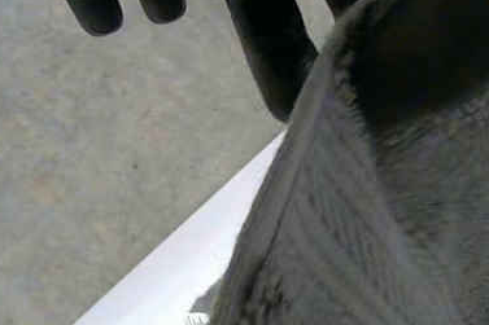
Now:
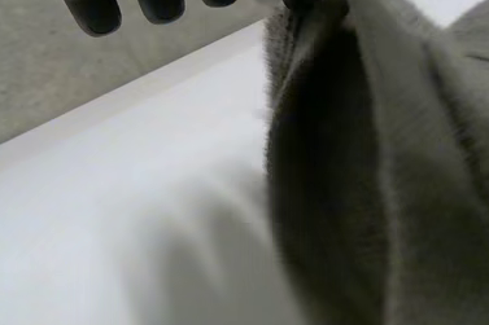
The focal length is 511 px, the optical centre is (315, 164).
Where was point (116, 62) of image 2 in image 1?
[266, 120]
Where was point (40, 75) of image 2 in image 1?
[214, 146]
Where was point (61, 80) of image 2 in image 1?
[230, 146]
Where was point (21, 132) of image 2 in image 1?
[210, 196]
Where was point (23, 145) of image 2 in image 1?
[222, 204]
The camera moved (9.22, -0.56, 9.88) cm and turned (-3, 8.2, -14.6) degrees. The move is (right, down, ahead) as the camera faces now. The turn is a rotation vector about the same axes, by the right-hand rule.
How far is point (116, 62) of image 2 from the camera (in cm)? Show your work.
In image 1: (266, 120)
Lens distortion: small
Without the rotation = (266, 120) rotated by (3, -8.2, 14.6) degrees = (208, 71)
Shift in x = 208 − 116 = 92 px
Pixels from centre = 208 − 315 = -107 px
Depth = (focal length × move right − pixels from centre × move ahead) / shift = (511 × 9.22 − (-107) × 9.88) / 92 = (4711.42 − (-1057.16)) / 92 = 5768.58 / 92 = 62.7 cm
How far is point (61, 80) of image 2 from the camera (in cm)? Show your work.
In image 1: (230, 146)
Lens distortion: small
Without the rotation = (230, 146) rotated by (3, -8.2, 14.6) degrees = (164, 87)
Shift in x = 164 − 61 = 103 px
Pixels from centre = 164 − 315 = -151 px
Depth = (focal length × move right − pixels from centre × move ahead) / shift = (511 × 9.22 − (-151) × 9.88) / 103 = (4711.42 − (-1491.88)) / 103 = 6203.3 / 103 = 60.2 cm
